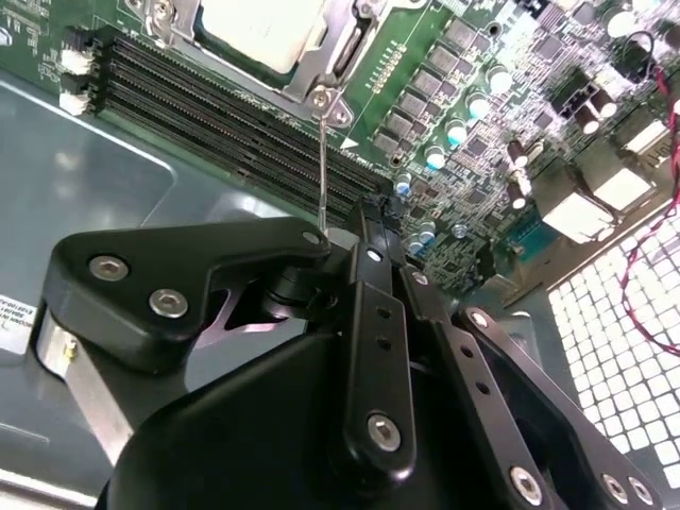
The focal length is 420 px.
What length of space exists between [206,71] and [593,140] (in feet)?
0.551

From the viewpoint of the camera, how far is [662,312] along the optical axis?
0.457ft

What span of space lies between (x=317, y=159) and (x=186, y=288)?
138 mm

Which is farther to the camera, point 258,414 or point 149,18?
point 149,18

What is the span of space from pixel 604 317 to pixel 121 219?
7.77 inches

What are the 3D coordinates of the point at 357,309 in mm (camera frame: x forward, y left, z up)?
(88, -4, -12)

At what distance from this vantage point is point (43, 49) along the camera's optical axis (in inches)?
7.28

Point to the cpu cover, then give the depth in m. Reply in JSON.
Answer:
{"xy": [342, 48], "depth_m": 0.162}

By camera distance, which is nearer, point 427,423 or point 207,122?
point 427,423

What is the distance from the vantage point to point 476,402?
7.6 cm

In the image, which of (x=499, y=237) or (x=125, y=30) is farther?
(x=499, y=237)

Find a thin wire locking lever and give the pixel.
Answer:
[322, 160]

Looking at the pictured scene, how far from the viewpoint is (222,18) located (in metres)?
0.159

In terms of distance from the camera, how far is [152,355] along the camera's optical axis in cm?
6.7

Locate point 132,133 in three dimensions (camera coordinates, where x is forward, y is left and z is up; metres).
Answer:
(0.206, 0.101, 0.059)

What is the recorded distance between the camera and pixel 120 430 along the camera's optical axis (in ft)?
0.206

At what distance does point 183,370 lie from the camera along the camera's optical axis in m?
0.075

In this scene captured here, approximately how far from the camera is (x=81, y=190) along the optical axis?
0.579 feet

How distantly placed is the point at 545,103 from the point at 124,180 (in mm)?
185
